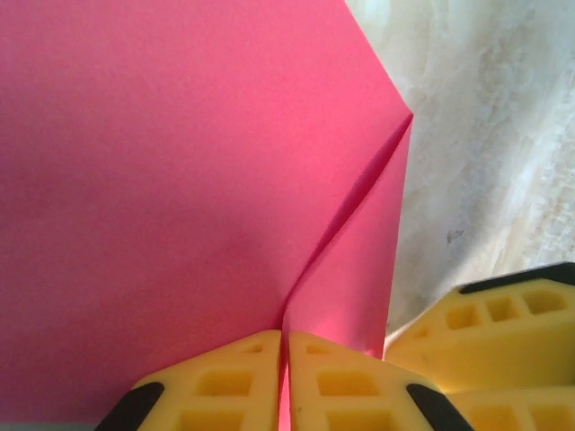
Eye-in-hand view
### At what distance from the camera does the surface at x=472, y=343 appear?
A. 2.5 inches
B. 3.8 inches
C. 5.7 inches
B.

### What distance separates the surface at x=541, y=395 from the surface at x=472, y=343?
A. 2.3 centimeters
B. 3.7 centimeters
A.

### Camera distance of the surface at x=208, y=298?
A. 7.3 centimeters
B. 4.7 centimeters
A.

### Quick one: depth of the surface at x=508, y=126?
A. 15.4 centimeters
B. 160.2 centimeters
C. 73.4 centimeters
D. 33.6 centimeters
A.

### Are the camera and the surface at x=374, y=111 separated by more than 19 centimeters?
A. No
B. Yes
A.

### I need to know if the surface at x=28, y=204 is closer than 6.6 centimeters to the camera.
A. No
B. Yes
B.

